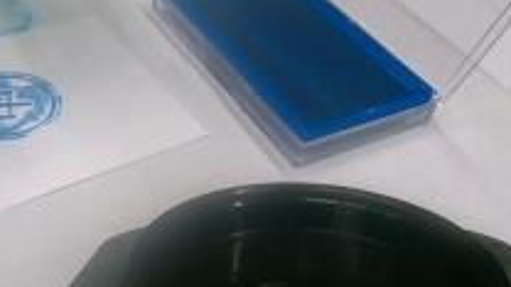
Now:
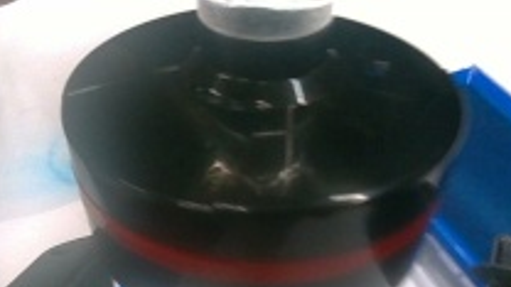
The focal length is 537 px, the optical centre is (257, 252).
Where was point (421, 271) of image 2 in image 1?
[230, 99]
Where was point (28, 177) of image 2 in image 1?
out of view
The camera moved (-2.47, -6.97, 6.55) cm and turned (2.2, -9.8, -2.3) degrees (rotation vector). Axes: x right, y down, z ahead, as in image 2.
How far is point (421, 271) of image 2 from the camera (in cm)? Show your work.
Same point in image 1: (230, 99)
Lens distortion: small
Without the rotation = (230, 99) rotated by (-2.2, 9.8, 2.3) degrees = (328, 121)
Disparity in y = 121 - 271 = -150 px
Pixels from centre = 121 - 252 = -131 px
Depth = (focal length * move down - pixels from centre * move ahead) / disparity = (537 * (-6.97) - (-131) * 6.55) / (-150) = (-3742.89 - (-858.05)) / (-150) = -2884.84 / (-150) = 19.2 cm
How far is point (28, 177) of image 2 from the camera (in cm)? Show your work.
Same point in image 1: out of view, so can't triangulate
Depth by eye ≈ 20.8 cm
